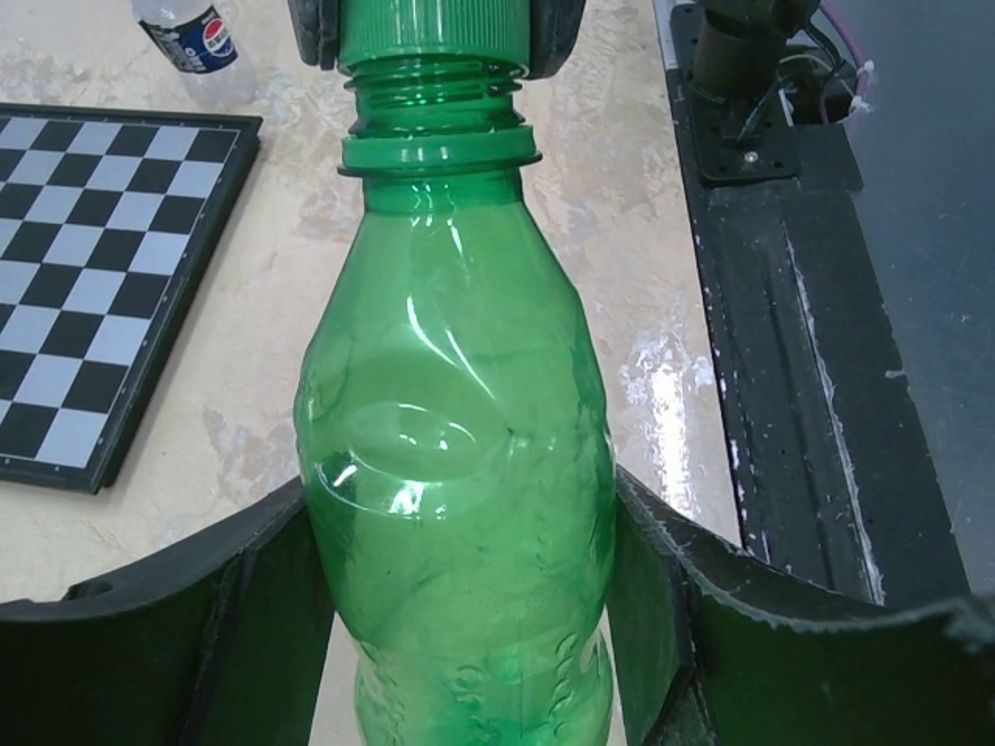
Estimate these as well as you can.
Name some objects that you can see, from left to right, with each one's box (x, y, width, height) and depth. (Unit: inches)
- black and white chessboard: [0, 104, 261, 389], 17.9 in
- clear Pepsi bottle: [132, 0, 125, 109], 18.0 in

